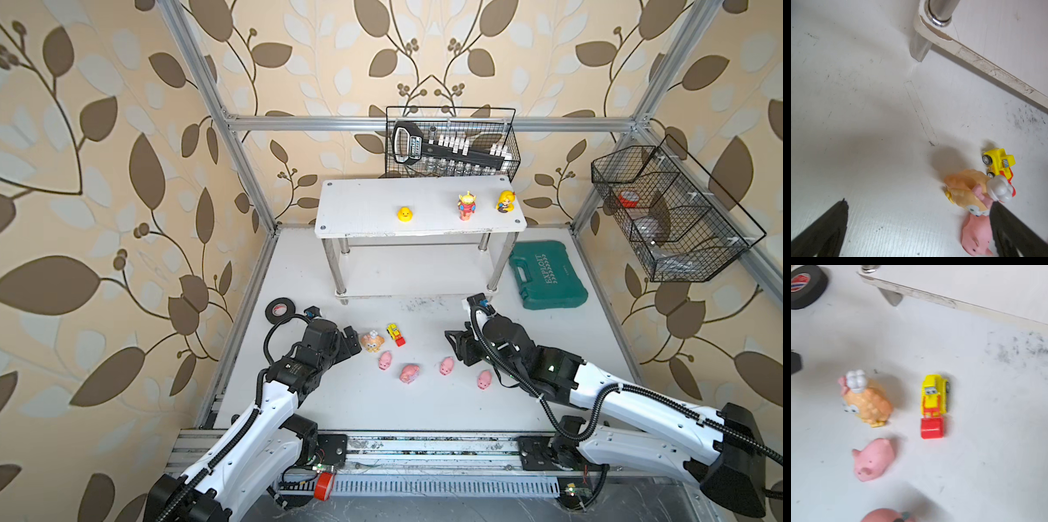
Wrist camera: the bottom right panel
What is the distance between the camera and pixel (x=844, y=489)?
Answer:
346 mm
Checking: how far is pixel (x=885, y=392) from my camera right now?
Answer:
388 mm
Pixel (x=911, y=272) — depth?
Answer:
377 mm
Measure pixel (x=926, y=520) to pixel (x=885, y=392), straight line.
Answer:
166 mm
Check if pixel (x=926, y=520) is closer to camera than pixel (x=818, y=506).
Answer:
yes
